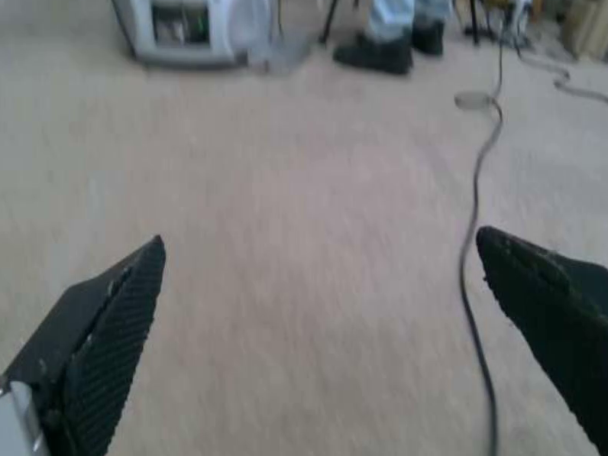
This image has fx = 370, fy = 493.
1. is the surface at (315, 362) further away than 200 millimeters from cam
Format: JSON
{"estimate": true}
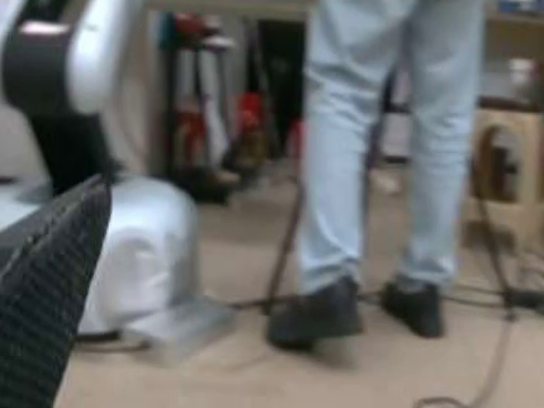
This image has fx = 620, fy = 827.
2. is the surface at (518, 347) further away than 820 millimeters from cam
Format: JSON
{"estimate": true}
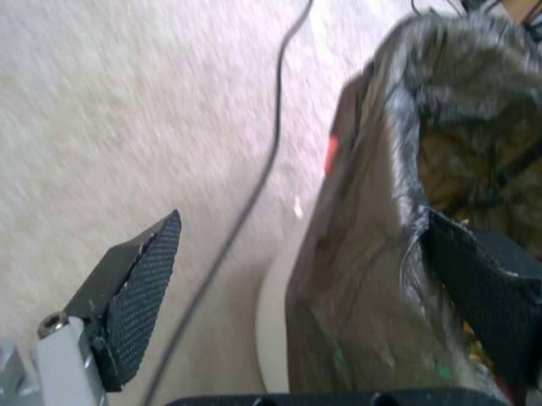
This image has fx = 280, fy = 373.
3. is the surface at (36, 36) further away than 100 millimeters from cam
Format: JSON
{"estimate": true}
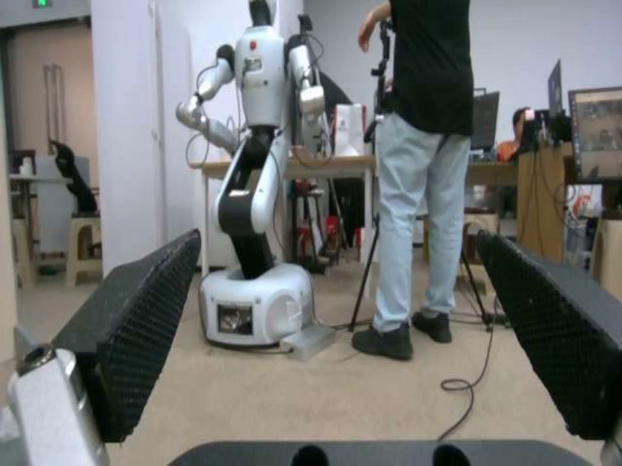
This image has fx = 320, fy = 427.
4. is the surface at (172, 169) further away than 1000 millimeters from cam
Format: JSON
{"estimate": true}
